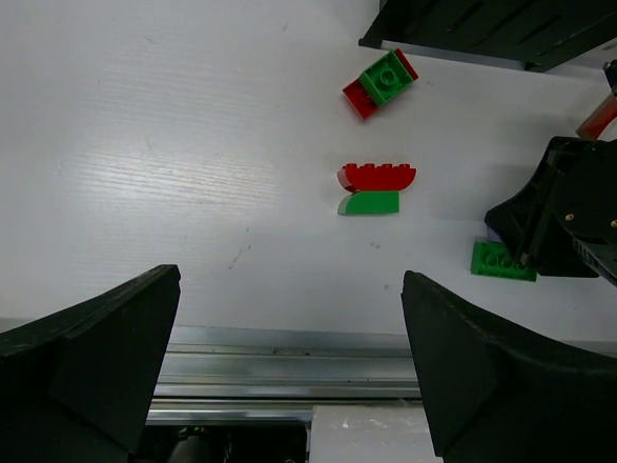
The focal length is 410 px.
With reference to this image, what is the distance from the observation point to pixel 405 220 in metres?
0.39

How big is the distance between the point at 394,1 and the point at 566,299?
0.33 meters

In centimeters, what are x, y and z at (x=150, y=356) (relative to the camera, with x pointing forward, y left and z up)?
(12.4, 4.8, -3.8)

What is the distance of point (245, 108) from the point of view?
1.195ft

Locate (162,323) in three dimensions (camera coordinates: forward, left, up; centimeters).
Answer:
(13.5, 4.8, -3.0)

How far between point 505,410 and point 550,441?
1.1 centimetres

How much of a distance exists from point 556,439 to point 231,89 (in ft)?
1.16

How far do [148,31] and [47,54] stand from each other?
0.09 meters

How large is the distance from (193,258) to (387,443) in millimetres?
250

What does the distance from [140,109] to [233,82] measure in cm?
8.4

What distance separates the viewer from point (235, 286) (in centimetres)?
36.9

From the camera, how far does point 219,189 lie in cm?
36.4

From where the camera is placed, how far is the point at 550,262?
0.989 ft

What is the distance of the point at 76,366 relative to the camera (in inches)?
3.32

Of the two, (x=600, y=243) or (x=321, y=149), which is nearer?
(x=600, y=243)

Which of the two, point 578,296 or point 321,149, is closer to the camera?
point 321,149

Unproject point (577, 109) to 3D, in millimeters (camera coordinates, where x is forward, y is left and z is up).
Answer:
(410, -268, 121)

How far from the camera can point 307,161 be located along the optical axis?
1.226 ft

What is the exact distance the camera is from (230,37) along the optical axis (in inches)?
14.18

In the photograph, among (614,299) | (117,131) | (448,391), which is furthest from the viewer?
(614,299)

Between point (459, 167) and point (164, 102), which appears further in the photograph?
point (459, 167)

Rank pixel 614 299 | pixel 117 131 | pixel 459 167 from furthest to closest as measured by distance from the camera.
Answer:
1. pixel 614 299
2. pixel 459 167
3. pixel 117 131

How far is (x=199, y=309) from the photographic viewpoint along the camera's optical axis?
365 millimetres
